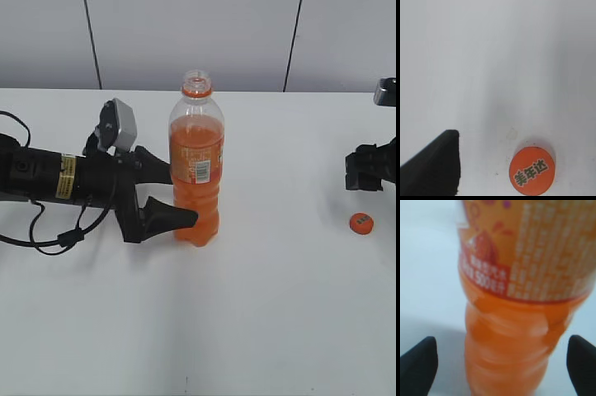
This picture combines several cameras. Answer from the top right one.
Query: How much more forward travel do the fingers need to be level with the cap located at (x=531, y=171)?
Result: Moving straight along its axis, the tool tip reaches the level of the cap located at (x=531, y=171) after 26 millimeters.
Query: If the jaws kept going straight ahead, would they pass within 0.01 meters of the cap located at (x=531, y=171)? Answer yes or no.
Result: no
